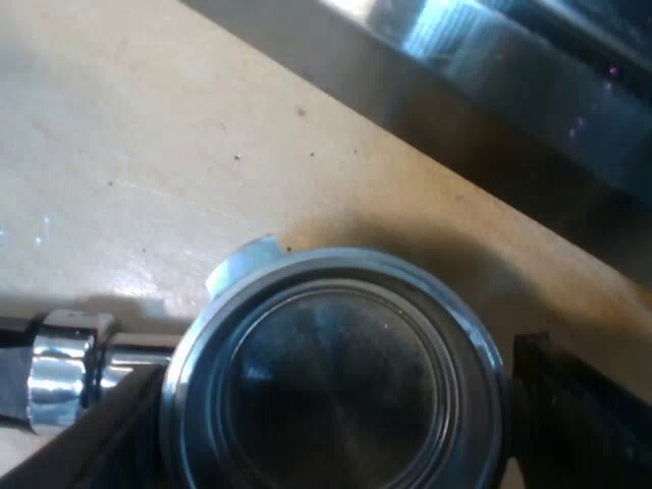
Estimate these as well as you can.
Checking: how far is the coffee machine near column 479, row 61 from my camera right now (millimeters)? 91 mm
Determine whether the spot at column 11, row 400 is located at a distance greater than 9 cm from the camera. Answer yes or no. yes
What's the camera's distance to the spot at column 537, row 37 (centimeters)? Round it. 9 cm
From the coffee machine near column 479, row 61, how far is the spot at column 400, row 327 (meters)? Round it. 0.05 m
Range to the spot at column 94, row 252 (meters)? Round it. 0.15 m
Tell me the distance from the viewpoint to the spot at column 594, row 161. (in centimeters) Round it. 9 cm
